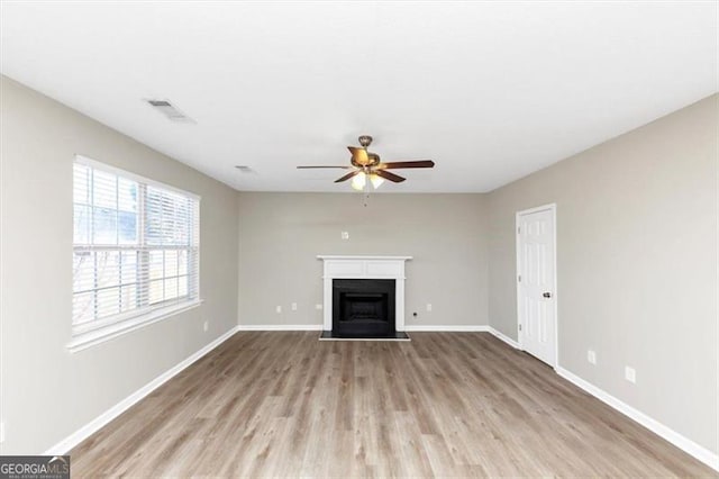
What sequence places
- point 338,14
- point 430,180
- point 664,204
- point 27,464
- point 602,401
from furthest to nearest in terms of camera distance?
point 430,180 > point 602,401 > point 664,204 > point 27,464 > point 338,14

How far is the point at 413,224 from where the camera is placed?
6188mm

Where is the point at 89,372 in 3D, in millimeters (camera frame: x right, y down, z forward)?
(-2146, 1057, 2672)

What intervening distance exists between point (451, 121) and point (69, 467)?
3.68 metres

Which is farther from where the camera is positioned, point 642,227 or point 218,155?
point 218,155

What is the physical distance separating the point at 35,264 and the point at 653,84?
4.18m

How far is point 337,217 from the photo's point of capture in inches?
243

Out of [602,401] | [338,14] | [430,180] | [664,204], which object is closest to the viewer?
[338,14]

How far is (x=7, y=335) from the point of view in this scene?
205 centimetres

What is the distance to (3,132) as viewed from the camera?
6.63 feet

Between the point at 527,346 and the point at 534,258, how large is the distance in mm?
1279

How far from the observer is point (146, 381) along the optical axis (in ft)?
11.1

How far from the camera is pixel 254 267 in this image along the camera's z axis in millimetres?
6109

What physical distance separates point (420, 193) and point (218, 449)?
4.89m

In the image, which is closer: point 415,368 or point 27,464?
point 27,464

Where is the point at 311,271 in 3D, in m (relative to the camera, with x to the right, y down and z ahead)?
(-0.87, 0.58, 6.14)

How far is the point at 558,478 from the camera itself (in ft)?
7.09

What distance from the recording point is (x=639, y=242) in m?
2.88

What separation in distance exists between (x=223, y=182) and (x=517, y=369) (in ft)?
16.2

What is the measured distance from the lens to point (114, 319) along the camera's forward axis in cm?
305

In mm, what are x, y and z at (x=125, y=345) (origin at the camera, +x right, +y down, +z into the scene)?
(-2141, 970, 3074)

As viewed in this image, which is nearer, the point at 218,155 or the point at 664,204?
the point at 664,204

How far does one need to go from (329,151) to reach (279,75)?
5.04ft
